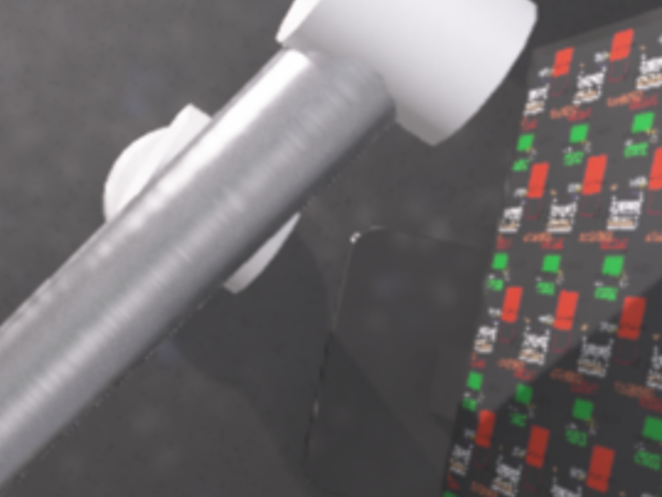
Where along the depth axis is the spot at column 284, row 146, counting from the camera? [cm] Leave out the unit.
76.0
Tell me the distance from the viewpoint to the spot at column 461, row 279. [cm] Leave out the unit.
120.4
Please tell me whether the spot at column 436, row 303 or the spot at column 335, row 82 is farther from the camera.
spot at column 436, row 303
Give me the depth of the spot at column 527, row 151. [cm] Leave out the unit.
108.8
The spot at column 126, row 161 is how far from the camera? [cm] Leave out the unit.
110.7
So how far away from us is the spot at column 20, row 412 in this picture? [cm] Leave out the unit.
77.8
